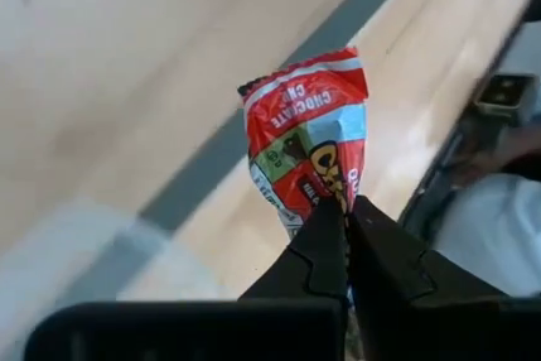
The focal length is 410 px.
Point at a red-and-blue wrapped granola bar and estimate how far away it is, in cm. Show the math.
Position in the image: (308, 136)
Endpoints: (289, 66), (329, 195)
Size in the image = √((329 − 289)² + (195 − 66)²) = 135 px
Physical size ≈ 3.7 cm
Distance from the camera = focal length × physical size / size in the image = 410 × 3.7 / 135 = 11.2 cm
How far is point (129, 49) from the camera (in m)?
0.217
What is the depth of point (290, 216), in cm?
11.1
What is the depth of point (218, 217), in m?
0.266
